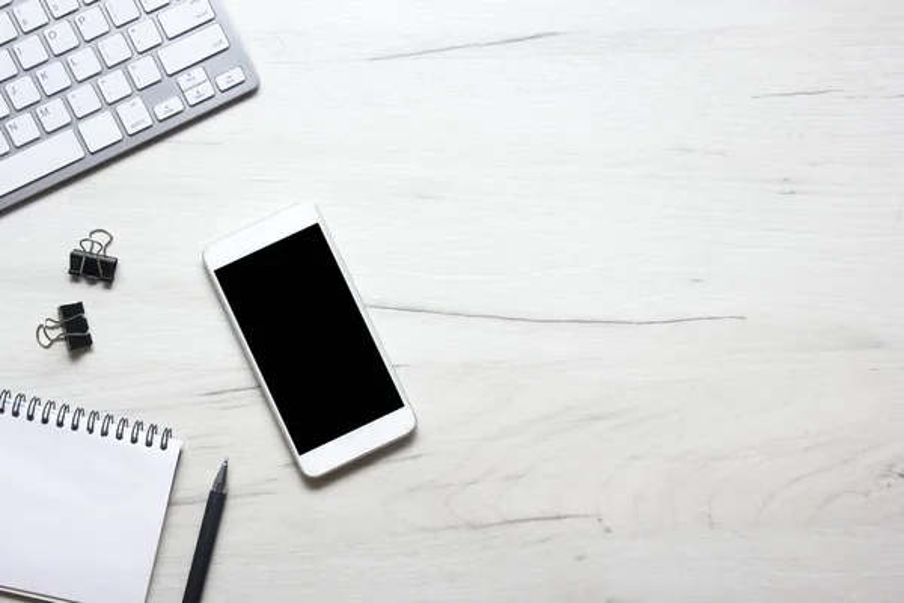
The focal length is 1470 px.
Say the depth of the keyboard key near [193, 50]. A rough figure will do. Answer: 31 in from the camera.
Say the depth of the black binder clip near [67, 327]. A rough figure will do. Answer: 31 in from the camera.
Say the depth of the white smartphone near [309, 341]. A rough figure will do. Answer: 32 in from the camera.
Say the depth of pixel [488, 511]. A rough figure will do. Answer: 32 in from the camera.
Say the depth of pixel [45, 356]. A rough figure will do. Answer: 31 in from the camera.
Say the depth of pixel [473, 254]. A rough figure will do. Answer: 32 in from the camera.
